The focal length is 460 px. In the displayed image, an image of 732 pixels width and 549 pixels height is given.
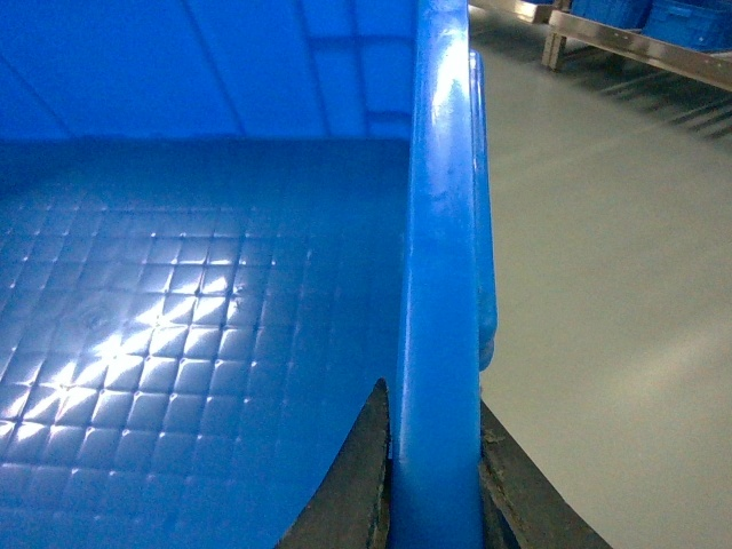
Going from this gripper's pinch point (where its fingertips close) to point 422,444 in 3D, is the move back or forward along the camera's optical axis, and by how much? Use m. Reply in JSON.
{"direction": "back", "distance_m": 0.025}

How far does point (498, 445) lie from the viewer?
7.6 cm

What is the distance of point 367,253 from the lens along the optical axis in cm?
28.1

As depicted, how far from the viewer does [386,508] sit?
0.235 feet

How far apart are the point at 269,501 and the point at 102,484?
0.089m

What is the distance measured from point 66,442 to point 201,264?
0.393 feet

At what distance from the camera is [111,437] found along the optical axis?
0.793 feet

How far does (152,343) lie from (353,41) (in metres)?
0.205

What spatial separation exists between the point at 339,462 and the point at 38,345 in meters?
0.278

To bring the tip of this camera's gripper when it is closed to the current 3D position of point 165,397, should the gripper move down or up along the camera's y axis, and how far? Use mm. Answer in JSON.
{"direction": "down", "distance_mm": 39}

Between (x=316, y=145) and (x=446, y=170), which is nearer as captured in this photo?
(x=446, y=170)

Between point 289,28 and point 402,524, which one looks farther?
point 289,28

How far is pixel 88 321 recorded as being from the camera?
0.277 metres

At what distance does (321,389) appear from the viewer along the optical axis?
9.57 inches

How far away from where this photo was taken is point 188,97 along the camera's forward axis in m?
0.305

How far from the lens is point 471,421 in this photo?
7.7cm

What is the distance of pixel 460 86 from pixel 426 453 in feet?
0.318

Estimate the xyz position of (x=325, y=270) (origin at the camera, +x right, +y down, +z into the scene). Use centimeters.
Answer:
(-2.9, -0.8, 27.9)

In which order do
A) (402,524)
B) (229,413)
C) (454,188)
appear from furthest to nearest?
1. (229,413)
2. (454,188)
3. (402,524)

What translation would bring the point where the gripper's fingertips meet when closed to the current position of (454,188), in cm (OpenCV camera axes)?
(1.0, -4.5, 0.4)

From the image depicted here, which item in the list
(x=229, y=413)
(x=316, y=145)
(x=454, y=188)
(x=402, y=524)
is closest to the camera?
(x=402, y=524)

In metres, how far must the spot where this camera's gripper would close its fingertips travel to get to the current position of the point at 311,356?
0.159

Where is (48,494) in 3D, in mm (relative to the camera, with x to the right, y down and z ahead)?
(-164, 107, 231)

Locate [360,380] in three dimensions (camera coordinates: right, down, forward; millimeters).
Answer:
(-6, 51, 241)

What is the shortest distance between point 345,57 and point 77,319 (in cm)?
22.5

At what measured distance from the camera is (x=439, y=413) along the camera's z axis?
0.079 meters
